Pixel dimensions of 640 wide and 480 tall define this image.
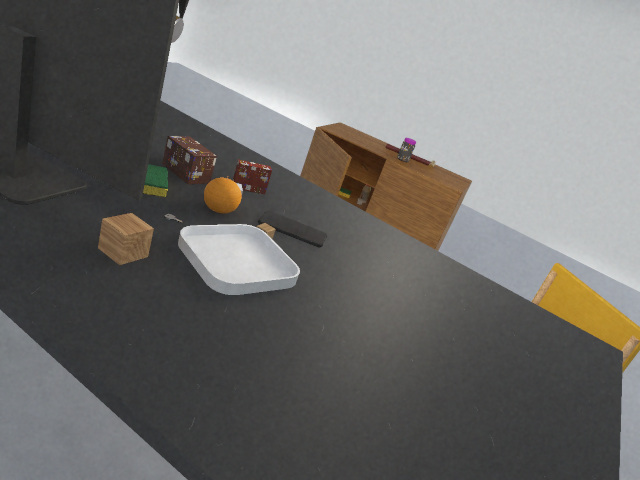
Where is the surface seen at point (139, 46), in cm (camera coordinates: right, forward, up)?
(-29.0, 82.0, 31.1)

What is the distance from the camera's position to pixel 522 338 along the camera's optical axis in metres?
1.105

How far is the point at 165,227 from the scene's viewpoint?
1.028 metres

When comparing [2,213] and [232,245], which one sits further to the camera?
[232,245]

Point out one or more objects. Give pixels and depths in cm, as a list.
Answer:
- cube (125, 238): 84.7 cm
- tray (237, 258): 100.7 cm

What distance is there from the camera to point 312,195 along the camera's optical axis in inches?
57.14

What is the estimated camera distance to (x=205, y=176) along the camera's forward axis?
1269 millimetres

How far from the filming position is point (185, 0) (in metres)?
1.582

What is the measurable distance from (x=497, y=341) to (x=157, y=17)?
87.6 cm

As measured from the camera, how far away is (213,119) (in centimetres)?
512.1

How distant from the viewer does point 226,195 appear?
1.119 m

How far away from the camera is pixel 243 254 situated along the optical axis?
40.48 inches

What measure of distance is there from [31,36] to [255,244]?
1.808ft

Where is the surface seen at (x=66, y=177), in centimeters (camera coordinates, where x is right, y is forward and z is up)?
(-52.6, 105.6, 13.0)

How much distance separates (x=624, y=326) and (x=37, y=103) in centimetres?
177.0

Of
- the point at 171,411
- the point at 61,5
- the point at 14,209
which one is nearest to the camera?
the point at 171,411

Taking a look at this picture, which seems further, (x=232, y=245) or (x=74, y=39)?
(x=232, y=245)

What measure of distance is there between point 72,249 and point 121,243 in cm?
8.9
